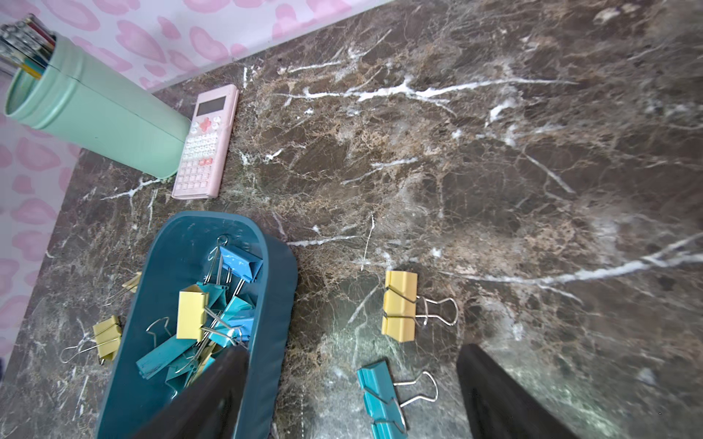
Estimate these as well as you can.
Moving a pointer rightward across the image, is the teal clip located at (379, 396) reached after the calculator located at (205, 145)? yes
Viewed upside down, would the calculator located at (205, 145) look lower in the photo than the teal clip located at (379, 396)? yes
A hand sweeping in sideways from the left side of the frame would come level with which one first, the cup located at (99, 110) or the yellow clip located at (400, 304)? the cup
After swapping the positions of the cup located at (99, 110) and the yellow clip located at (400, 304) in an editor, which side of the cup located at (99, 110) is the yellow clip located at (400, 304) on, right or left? left
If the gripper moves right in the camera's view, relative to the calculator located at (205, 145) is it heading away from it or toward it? away from it
